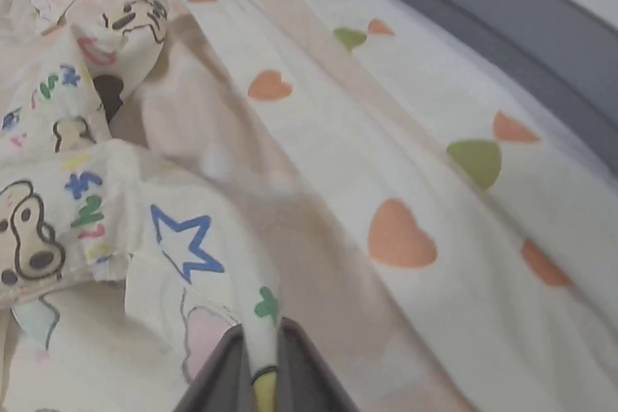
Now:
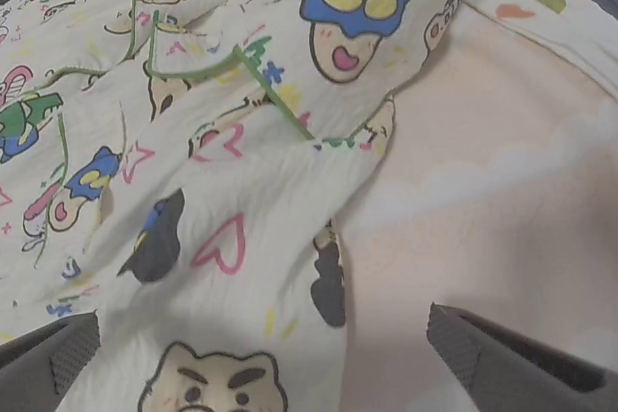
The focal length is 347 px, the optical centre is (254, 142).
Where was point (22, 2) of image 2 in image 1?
out of view
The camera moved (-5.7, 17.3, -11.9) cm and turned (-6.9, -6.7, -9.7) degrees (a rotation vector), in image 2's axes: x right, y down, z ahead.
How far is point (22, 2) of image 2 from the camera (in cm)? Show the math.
Same point in image 1: out of view, so can't triangulate
Depth ~ 34.7 cm
